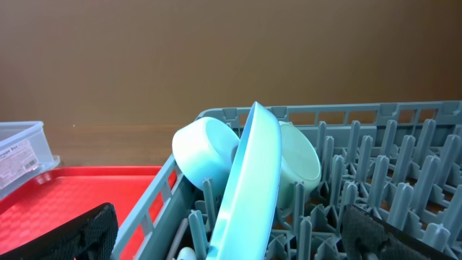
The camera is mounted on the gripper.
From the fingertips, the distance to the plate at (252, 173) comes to 2.6 cm.
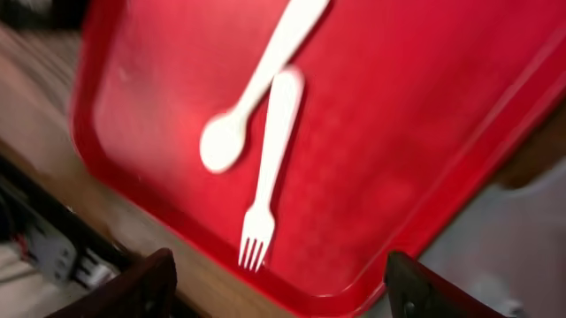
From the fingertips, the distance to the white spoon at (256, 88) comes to 14.6 cm.
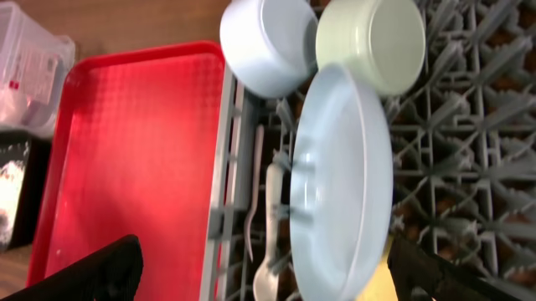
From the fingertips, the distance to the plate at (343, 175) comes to 15.9 cm.
